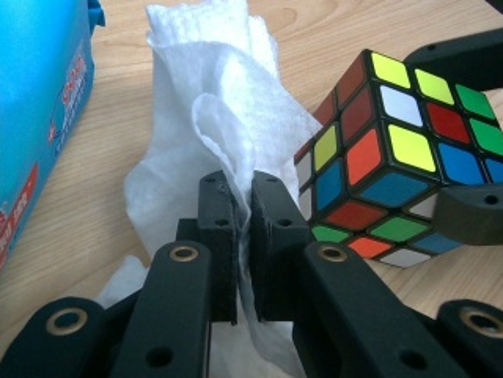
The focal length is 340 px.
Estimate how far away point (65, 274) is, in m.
0.111
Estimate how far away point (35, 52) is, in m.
0.082
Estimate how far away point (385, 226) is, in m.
0.122
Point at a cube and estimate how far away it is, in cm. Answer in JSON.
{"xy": [411, 139], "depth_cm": 10.6}
